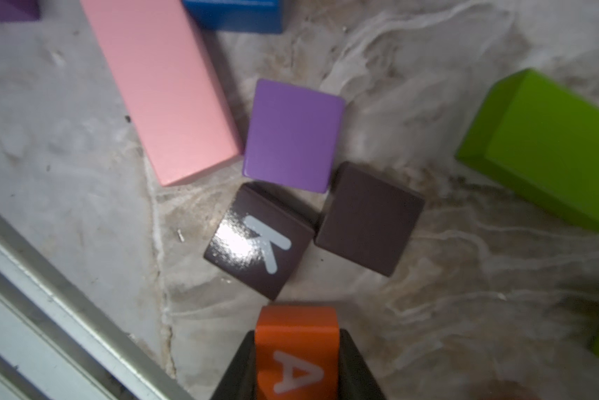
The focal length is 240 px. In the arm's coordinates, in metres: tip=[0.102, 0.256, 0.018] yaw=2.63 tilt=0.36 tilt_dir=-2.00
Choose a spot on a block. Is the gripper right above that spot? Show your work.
Block: pixel (297, 371)
Spot straight below the gripper: (299, 343)
Gap right in the image: about 0.000 m
Gap up in the image: about -0.001 m
Image right, in the arm's axes = (cos(yaw), sin(yaw)) = (cos(2.63), sin(2.63)) = (-0.872, 0.490)
Image up, in the arm's axes = (-sin(yaw), cos(yaw)) = (-0.490, -0.872)
Move = gap right * image right + gap up * image up = 0.000 * (-0.872, 0.490) + (-0.001) * (-0.490, -0.872) = (0.000, 0.001) m
Goal = tip + move = (0.102, 0.256) + (0.000, 0.001) = (0.102, 0.257) m
Length of the move = sqrt(0.000^2 + 0.001^2) = 0.001 m
Lined up (within 0.02 m)? 0.001 < 0.02, so yes
